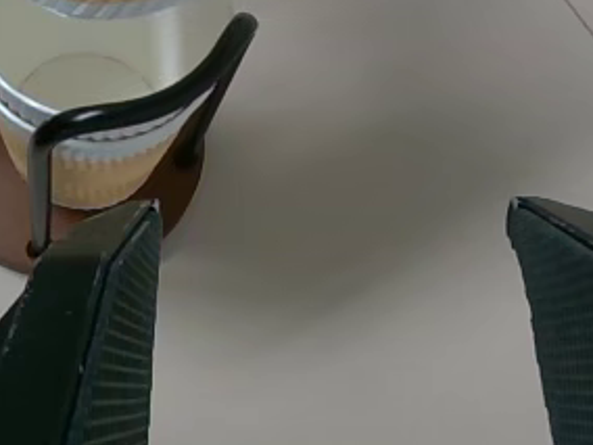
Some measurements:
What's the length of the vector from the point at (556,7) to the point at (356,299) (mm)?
196 mm
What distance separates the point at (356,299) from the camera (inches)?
13.0 in
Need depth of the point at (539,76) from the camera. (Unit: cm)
39.9 cm
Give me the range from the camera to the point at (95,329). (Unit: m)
0.071 m
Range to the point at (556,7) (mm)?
416 mm
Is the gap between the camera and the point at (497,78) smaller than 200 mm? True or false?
false
